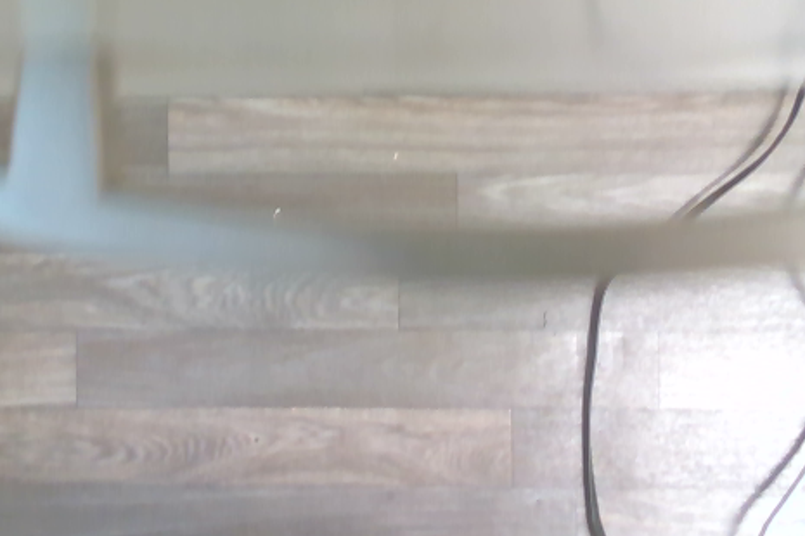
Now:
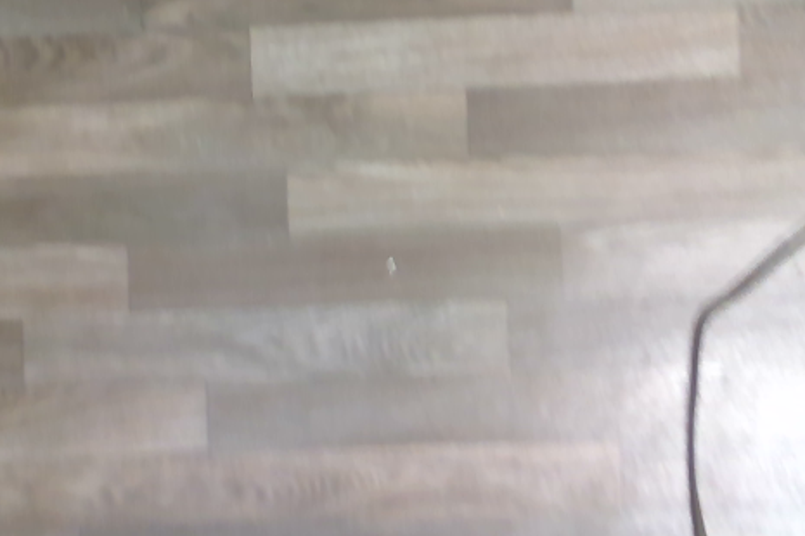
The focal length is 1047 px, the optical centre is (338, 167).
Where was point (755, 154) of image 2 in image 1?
[671, 106]
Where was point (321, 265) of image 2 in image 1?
[202, 210]
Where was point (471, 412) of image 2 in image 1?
[356, 372]
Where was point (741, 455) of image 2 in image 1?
[642, 428]
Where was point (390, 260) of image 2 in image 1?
[276, 207]
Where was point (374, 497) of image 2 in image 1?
[249, 458]
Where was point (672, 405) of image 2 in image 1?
[570, 372]
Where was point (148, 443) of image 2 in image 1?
[11, 393]
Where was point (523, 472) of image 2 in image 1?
[408, 438]
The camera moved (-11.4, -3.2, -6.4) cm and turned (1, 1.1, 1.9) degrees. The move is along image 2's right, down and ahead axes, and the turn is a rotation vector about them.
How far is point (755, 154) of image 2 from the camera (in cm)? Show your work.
Match in image 1: (671, 106)
Lens distortion: small
With the camera's turn undone = (671, 106) rotated by (-1, -1.1, -1.9) degrees = (647, 114)
Shift in x = 647 − 755 = -108 px
Pixels from centre = 647 − 338 = 309 px
Depth = (focal length × move right − pixels from centre × move ahead) ÷ shift = (1047 × (-11.4) − 309 × (-6.4)) ÷ (-108) = (-11935.8 − (-1977.6)) ÷ (-108) = -9958.2 ÷ (-108) = 92.2 cm
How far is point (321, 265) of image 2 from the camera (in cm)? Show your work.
Match in image 1: (202, 210)
Lens distortion: small
With the camera's turn undone = (202, 210) rotated by (-1, -1.1, -1.9) degrees = (183, 233)
Shift in x = 183 − 321 = -138 px
Pixels from centre = 183 − 338 = -155 px
Depth = (focal length × move right − pixels from centre × move ahead) ÷ shift = (1047 × (-11.4) − (-155) × (-6.4)) ÷ (-138) = (-11935.8 − 992) ÷ (-138) = -12927.8 ÷ (-138) = 93.7 cm
